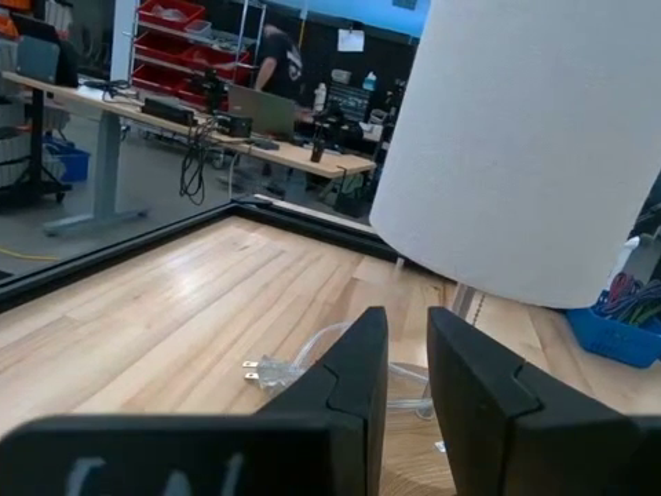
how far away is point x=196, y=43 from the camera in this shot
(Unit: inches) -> approximately 203.2 inches
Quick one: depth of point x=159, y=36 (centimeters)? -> approximately 516.7 centimeters
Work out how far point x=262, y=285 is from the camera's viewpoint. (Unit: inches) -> approximately 23.5 inches
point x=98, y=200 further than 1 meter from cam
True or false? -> true
